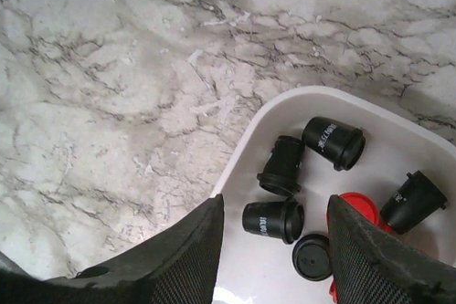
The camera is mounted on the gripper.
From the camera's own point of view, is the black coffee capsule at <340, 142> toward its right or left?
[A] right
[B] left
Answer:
[A]
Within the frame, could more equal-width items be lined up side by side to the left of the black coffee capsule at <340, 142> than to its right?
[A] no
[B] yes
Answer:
[B]
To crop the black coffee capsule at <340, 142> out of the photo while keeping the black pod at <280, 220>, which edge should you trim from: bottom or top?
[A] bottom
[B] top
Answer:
[B]
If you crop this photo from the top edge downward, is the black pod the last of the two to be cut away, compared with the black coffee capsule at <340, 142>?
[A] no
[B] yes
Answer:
[B]
